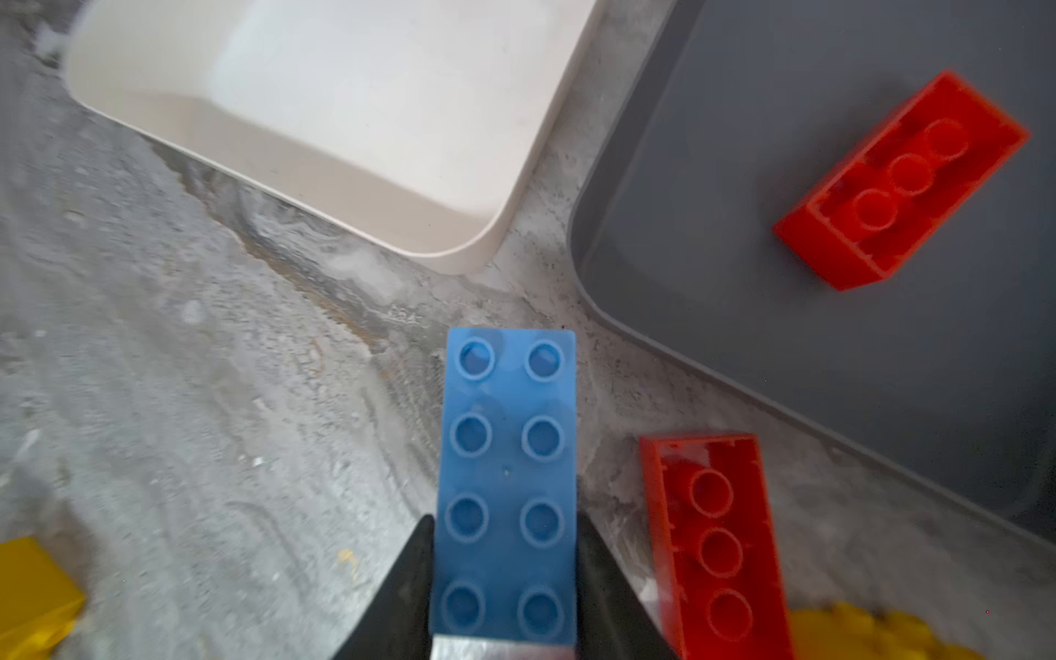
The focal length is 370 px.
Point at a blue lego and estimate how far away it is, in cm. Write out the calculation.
Position in the image: (504, 569)
Edges: (439, 483), (575, 487)
Size in the image = √((575 − 439)² + (487 − 483)²) = 136 px
Real size ≈ 3.0 cm
Distance from the camera = focal length × real size / size in the image = 370 × 3.0 / 136 = 8.2 cm
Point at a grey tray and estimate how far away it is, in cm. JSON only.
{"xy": [911, 365], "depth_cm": 13.1}
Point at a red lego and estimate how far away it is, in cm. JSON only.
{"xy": [925, 159], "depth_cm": 11.8}
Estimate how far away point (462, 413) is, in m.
0.085
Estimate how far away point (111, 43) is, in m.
0.152
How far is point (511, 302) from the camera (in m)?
0.151
